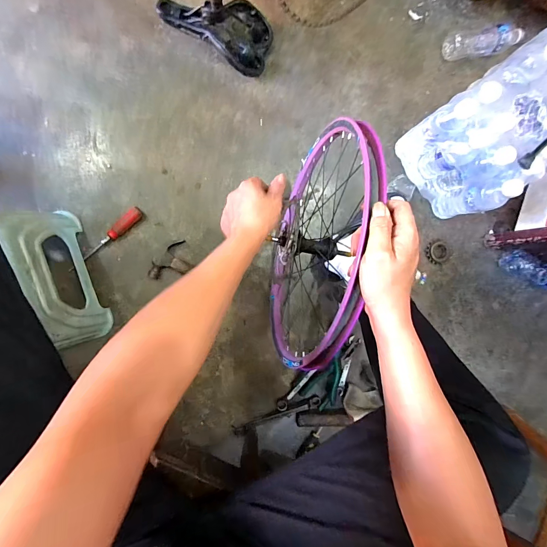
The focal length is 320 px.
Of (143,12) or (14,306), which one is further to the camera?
(143,12)

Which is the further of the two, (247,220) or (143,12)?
(143,12)

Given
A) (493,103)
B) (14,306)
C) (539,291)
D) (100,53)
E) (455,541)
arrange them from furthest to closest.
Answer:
1. (539,291)
2. (100,53)
3. (493,103)
4. (14,306)
5. (455,541)

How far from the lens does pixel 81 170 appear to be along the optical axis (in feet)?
2.312

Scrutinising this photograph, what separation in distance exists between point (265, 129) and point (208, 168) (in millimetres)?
168

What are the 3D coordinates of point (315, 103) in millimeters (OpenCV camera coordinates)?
(101, -406, 768)

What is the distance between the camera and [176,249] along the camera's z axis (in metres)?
0.728

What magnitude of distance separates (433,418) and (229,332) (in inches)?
19.41

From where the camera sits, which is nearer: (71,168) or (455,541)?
(455,541)

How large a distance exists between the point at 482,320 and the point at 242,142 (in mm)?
781

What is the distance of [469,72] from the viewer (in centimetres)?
85.0

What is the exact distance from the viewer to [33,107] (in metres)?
0.684

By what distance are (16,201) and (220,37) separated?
0.555 m

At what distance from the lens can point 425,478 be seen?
1.052ft

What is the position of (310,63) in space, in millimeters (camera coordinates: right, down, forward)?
(89, -503, 769)

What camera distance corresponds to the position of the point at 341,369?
795mm

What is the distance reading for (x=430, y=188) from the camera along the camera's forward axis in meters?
0.817

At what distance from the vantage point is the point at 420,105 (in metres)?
0.823

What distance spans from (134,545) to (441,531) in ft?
1.014

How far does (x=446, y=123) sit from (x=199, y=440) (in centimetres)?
85.4

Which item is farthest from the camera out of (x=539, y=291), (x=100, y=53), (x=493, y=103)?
(x=539, y=291)

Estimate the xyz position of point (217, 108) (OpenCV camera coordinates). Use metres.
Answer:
(-0.128, -0.380, 0.740)

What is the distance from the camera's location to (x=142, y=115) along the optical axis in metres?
0.716
